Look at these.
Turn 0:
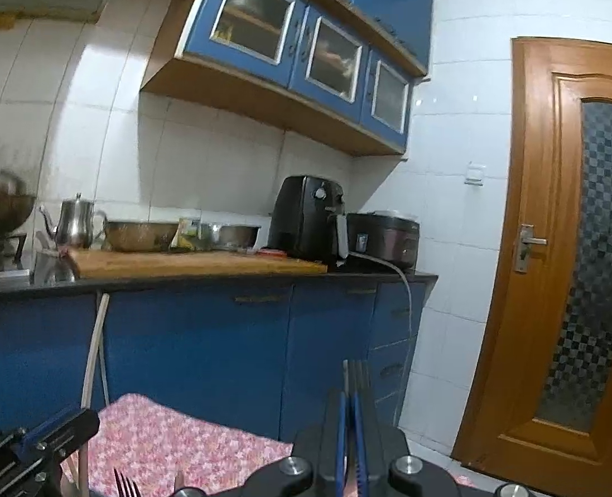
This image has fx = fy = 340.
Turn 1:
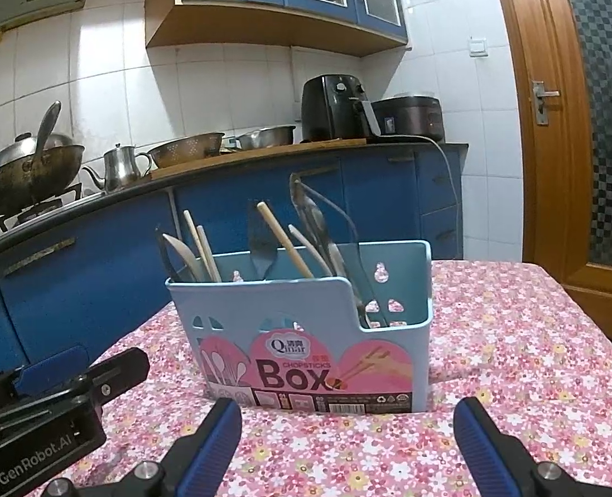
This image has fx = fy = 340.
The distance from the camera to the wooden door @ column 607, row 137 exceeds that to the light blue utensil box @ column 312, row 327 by 64.6 cm.
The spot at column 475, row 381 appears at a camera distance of 23.5 cm.
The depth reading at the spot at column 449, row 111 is 138.0 cm.
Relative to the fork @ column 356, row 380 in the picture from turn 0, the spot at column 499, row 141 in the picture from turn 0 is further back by 109.8 cm.
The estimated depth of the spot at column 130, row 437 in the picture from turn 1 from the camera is 22.2 cm.
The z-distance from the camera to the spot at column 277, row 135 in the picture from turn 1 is 110.5 cm.
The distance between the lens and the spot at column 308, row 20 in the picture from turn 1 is 108.1 cm.
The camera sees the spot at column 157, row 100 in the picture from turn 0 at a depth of 100.6 cm.
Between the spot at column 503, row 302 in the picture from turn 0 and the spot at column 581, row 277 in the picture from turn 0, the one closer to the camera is the spot at column 581, row 277 in the picture from turn 0.
